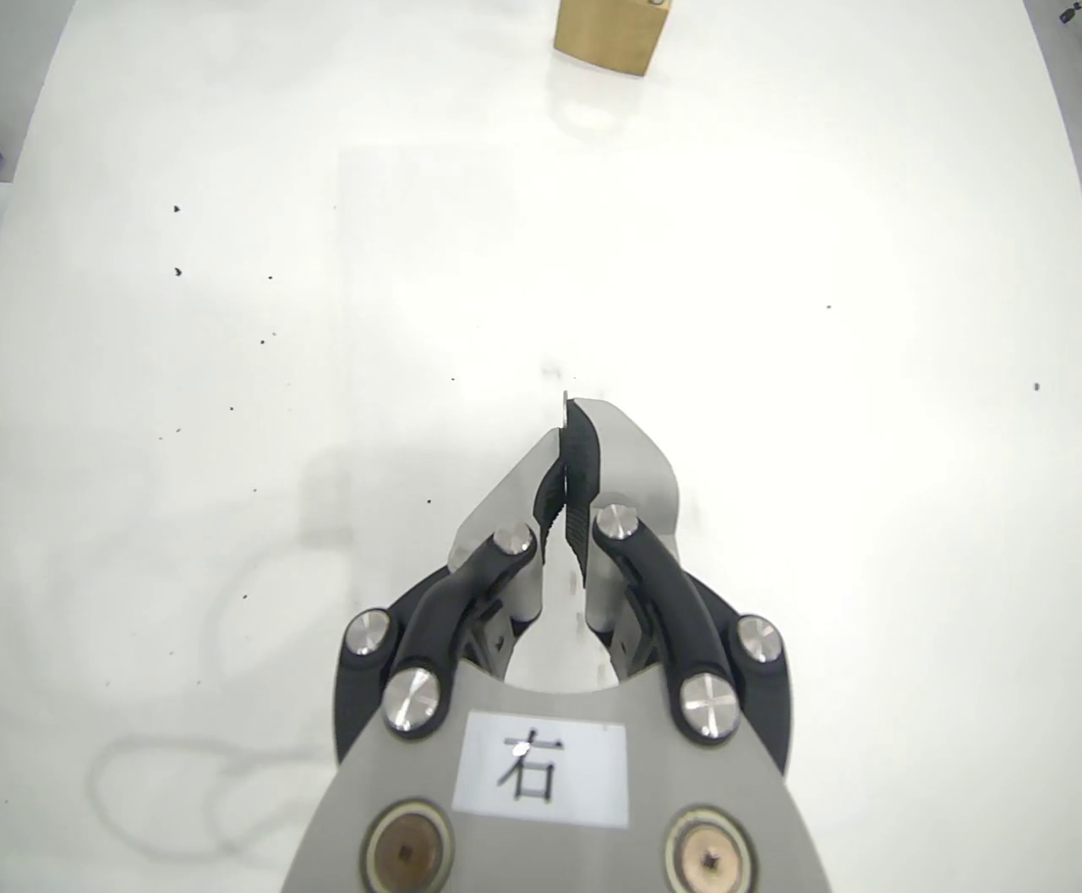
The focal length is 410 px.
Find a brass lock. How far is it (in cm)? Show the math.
Position in the image: (609, 35)
Edge pixels: (557, 22), (659, 39)
Span in the image = sqrt((659 - 557)**2 + (39 - 22)**2) = 103 px
Physical span ~ 4.5 cm
Distance = focal length * physical span / span in the image = 410 * 4.5 / 103 = 17.9 cm
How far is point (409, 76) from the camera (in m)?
0.171
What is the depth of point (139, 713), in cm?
13.4
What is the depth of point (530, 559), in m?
0.086
